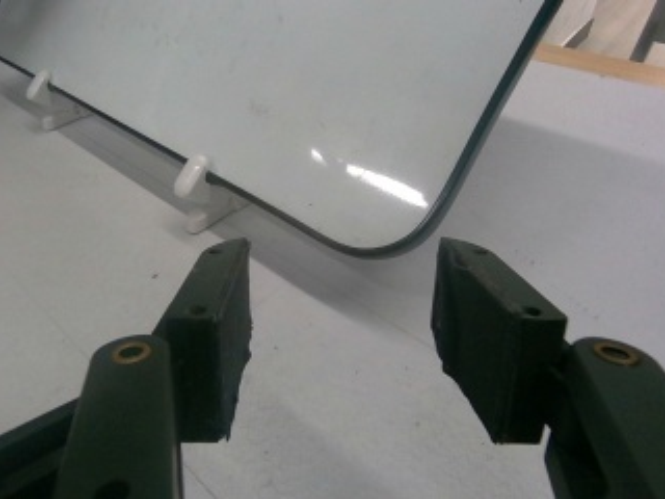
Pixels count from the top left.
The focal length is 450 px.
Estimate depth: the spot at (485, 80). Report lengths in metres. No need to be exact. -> It's roughly 0.17 m from the lens.
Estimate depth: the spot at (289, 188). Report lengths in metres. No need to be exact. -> It's roughly 0.19 m from the lens.
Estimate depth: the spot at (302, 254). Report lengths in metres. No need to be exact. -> It's roughly 0.22 m from the lens.
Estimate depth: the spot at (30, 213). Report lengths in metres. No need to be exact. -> It's roughly 0.24 m from the lens.
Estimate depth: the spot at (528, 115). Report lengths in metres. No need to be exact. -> It's roughly 0.32 m from the lens.
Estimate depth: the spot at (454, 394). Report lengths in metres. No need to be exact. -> It's roughly 0.17 m from the lens.
